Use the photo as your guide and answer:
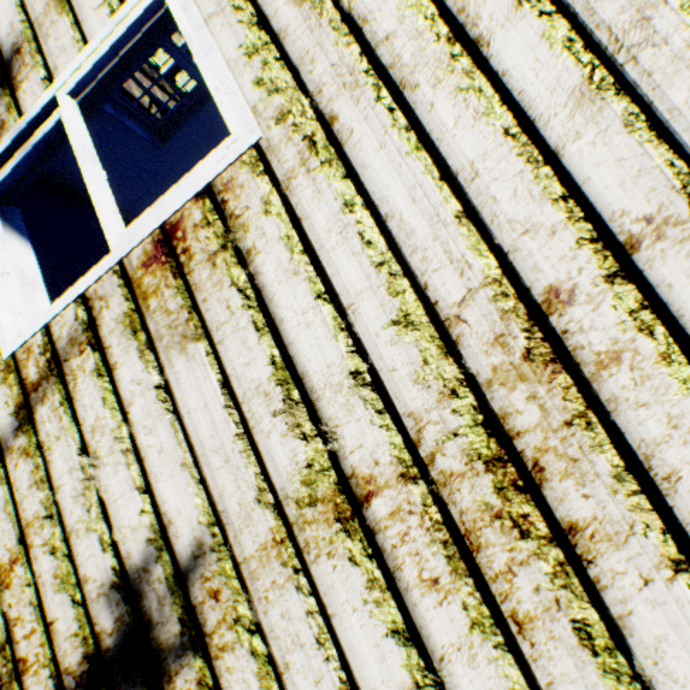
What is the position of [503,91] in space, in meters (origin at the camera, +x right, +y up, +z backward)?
(0.47, 0.75, -1.39)

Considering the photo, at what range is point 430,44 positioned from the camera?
4.99 ft

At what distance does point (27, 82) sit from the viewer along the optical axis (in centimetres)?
243

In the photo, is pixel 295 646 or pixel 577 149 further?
pixel 295 646

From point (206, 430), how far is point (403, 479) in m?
0.76

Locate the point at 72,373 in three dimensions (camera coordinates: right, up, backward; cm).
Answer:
(-116, -13, -200)

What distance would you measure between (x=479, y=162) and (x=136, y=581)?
1.90m

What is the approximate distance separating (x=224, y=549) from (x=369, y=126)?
1521 millimetres

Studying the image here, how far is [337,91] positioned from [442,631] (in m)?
1.76

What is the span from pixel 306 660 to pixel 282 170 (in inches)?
65.2

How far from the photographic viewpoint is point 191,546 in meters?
1.61

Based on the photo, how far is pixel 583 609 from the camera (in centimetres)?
108

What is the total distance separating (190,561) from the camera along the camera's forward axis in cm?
160

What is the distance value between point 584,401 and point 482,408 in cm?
26

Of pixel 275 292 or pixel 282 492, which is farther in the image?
pixel 275 292

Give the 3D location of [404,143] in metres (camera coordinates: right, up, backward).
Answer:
(0.19, 0.64, -1.50)

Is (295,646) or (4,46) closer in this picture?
(295,646)

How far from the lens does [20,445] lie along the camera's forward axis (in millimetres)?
2080

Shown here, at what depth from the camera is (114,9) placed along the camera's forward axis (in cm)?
222

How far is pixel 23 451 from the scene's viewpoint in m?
2.07

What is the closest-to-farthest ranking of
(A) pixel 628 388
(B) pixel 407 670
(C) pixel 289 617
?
(A) pixel 628 388
(B) pixel 407 670
(C) pixel 289 617

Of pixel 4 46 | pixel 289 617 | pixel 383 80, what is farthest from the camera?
pixel 4 46

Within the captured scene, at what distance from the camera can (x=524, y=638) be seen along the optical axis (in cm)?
112
